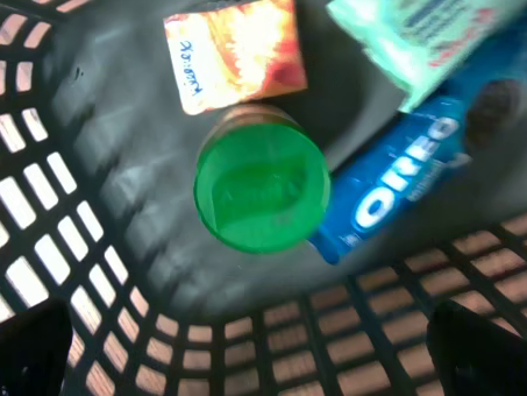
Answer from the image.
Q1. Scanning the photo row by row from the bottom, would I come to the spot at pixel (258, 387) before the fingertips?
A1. yes

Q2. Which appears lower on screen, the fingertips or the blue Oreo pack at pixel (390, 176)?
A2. the fingertips

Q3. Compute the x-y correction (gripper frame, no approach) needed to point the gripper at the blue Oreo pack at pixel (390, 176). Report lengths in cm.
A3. right by 9.2; down by 2.9

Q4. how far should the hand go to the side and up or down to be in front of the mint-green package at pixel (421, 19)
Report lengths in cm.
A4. right by 10.0; up by 6.4

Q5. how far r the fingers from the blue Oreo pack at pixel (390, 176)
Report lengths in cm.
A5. 17.9

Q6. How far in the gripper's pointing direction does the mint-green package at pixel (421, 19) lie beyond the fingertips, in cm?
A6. 16.5

